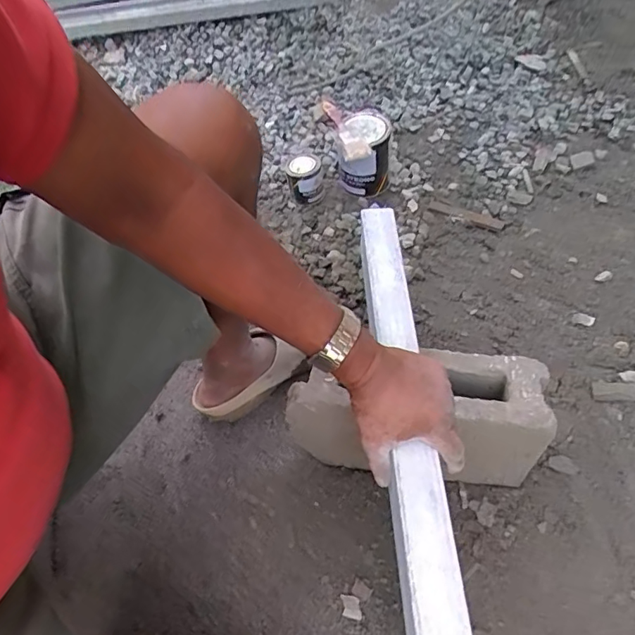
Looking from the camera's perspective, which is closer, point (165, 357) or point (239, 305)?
point (239, 305)

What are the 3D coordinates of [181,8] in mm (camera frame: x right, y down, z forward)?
(-445, -1015, 1690)

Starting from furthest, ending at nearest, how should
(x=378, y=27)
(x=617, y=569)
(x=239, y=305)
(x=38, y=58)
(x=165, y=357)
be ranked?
(x=378, y=27)
(x=617, y=569)
(x=165, y=357)
(x=239, y=305)
(x=38, y=58)

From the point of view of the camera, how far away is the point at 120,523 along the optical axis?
2.336 feet

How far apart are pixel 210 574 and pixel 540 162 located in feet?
3.214

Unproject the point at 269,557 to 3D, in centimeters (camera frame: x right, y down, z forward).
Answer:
(-6.2, 31.4, 67.4)

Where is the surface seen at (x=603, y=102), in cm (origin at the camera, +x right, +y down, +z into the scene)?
(64.0, -48.1, 115.2)

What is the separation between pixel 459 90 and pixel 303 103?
1.294 feet

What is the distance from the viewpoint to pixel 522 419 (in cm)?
56.8

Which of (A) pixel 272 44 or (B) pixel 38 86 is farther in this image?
(A) pixel 272 44

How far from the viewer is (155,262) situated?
39.6cm

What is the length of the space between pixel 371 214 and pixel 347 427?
0.274 m

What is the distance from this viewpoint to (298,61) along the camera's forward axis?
148.5 cm

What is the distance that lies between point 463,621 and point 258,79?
1422mm

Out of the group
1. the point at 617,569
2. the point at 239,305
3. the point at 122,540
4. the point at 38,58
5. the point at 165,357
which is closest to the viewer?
the point at 38,58

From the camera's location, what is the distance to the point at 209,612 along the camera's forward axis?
640 mm

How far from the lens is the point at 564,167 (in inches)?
41.53

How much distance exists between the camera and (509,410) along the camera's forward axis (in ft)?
1.883

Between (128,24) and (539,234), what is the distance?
151.3 cm

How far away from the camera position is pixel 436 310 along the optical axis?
35.84 inches

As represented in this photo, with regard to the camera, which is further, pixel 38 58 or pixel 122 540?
pixel 122 540

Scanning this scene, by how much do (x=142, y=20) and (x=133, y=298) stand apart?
162.0cm

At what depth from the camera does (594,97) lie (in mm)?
1157
